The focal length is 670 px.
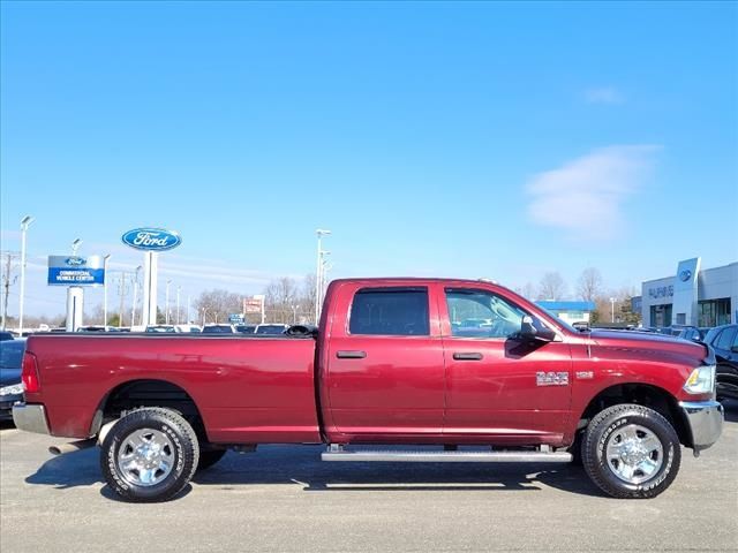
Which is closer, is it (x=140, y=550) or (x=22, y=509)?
(x=140, y=550)

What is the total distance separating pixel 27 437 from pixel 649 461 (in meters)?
8.76

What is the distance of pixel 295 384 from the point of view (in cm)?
622

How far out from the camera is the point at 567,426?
618 centimetres

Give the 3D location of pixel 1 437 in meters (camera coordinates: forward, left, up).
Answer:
(10.23, 5.59, -2.45)

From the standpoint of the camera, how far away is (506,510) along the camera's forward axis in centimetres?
579

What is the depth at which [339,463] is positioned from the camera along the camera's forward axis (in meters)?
7.83

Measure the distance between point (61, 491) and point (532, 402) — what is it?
469cm

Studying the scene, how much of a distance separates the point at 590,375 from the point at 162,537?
390 cm

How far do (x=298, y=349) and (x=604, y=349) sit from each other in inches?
111

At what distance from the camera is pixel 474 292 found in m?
6.51

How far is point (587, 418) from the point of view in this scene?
645 cm

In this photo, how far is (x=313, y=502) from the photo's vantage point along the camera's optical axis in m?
6.15

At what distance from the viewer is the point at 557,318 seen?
6.54 meters

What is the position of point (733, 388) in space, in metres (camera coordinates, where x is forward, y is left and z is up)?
(11.66, -6.33, -1.95)

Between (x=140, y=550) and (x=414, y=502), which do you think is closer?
(x=140, y=550)

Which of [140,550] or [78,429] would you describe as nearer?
[140,550]

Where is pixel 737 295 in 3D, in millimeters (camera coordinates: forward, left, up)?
(39031, -21387, -1105)

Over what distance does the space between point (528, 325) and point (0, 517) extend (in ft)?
16.2

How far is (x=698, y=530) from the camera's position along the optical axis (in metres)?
5.27

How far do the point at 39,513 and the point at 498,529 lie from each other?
4.01 m
